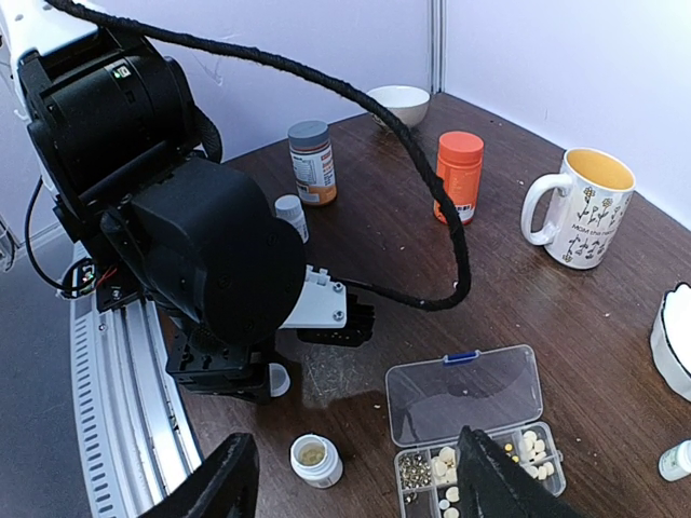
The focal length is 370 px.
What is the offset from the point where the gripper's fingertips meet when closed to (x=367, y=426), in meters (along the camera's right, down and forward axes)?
(0.012, 0.087, 0.190)

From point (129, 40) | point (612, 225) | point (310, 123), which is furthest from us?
point (310, 123)

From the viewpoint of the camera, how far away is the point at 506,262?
0.398 meters

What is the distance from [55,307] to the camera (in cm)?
39.4

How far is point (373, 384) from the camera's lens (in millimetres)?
310

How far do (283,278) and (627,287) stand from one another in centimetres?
41.0

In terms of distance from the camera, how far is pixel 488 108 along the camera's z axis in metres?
0.742

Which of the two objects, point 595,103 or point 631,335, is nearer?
point 631,335

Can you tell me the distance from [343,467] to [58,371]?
346 mm

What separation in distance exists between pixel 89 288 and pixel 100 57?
39.3 centimetres

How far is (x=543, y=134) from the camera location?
2.096 ft

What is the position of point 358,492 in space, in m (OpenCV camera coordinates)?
(0.006, 0.182, 0.242)

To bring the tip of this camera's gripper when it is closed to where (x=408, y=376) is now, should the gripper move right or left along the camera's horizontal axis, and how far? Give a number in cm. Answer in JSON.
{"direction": "right", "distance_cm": 4.9}

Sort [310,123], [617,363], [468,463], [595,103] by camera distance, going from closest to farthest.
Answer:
[468,463] → [617,363] → [310,123] → [595,103]

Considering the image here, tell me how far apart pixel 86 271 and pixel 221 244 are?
469 mm

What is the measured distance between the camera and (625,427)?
0.241m

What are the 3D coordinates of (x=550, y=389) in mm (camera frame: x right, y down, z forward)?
(181, 121, 285)

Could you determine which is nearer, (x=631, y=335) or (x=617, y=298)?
(x=631, y=335)

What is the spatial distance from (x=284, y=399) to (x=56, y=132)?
26.9 cm

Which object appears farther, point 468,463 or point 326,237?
point 326,237

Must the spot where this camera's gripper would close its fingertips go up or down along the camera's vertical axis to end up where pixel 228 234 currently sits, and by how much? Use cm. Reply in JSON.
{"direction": "up", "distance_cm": 6.2}

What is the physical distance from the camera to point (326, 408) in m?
0.296

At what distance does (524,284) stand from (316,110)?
0.552 metres

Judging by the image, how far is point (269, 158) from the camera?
61.4cm

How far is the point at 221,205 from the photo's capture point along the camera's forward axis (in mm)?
124

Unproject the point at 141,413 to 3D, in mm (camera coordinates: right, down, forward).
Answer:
(-202, 153, 293)

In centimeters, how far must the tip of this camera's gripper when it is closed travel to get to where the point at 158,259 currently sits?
11.3
